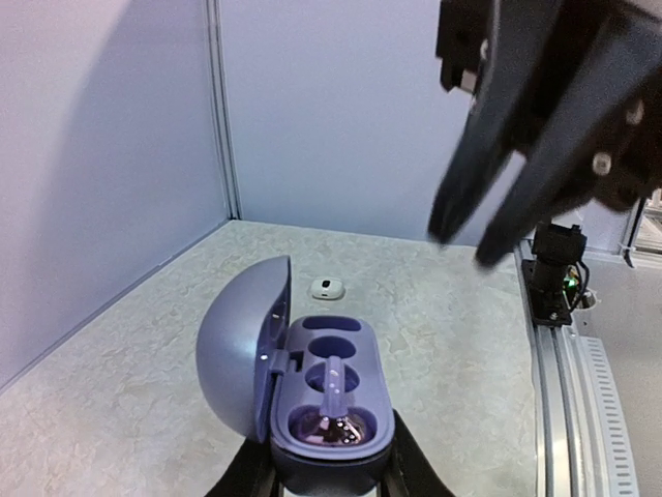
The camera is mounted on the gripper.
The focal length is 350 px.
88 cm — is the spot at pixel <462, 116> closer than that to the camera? Yep
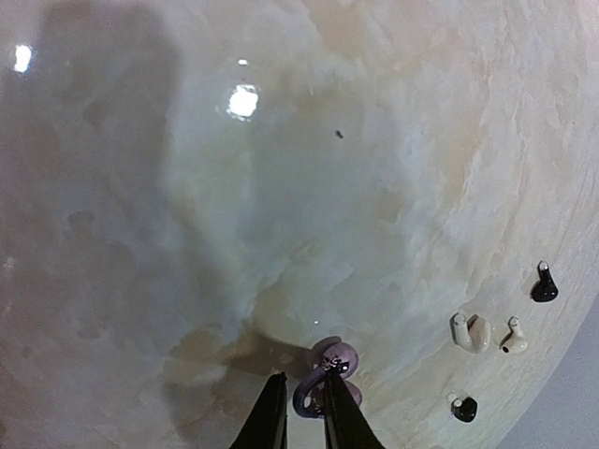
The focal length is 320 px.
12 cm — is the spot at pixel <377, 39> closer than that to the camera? Yep
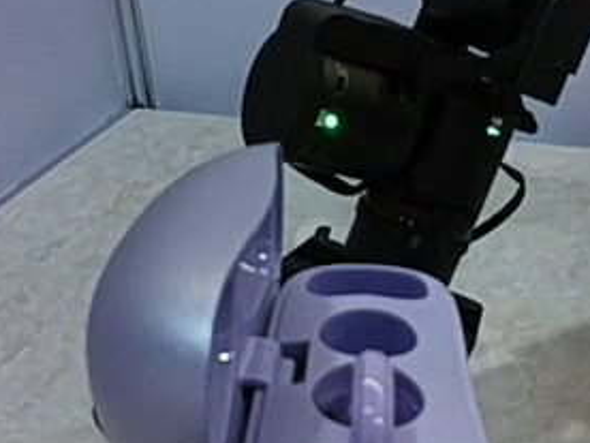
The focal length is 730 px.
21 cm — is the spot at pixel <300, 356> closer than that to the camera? Yep
